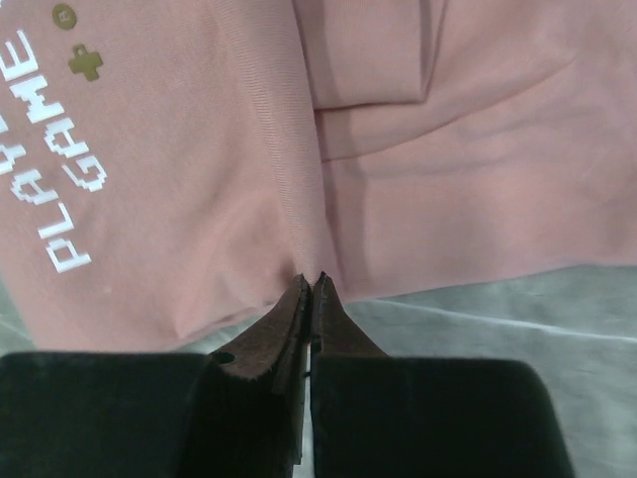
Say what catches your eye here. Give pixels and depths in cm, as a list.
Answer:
- cloth (198,178): 15.2 cm

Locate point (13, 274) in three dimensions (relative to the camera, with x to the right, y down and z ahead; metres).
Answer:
(-0.126, 0.015, 0.166)

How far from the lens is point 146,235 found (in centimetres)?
16.1

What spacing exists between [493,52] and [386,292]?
97 millimetres

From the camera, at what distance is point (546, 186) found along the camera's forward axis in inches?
5.63

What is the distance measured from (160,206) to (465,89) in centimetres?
12.1

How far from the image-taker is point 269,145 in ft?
0.45

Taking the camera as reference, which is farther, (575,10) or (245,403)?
(575,10)

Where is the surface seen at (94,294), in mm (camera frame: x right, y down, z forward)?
(-94, 23, 167)

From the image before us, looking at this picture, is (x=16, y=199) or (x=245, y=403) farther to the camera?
(x=16, y=199)

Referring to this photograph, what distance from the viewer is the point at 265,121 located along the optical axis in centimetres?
13.3

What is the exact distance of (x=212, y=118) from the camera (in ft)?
0.47

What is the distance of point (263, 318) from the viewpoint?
0.337ft

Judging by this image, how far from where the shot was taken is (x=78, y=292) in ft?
0.55

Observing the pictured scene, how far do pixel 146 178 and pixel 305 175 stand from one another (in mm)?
63

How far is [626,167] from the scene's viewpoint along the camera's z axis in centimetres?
13.6

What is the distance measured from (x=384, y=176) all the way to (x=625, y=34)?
0.09 metres

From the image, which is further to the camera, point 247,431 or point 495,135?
point 495,135
